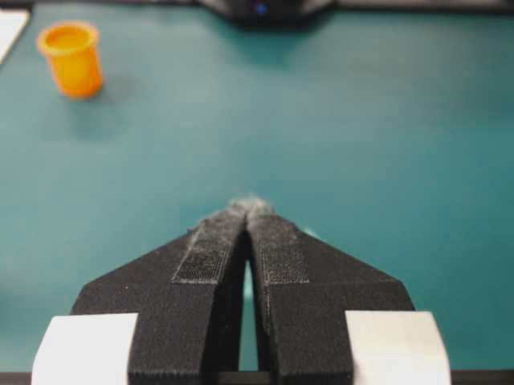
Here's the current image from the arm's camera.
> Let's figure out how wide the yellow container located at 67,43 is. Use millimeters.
50 millimeters.
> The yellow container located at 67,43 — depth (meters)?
0.561 meters.
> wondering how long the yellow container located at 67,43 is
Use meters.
0.080 meters.
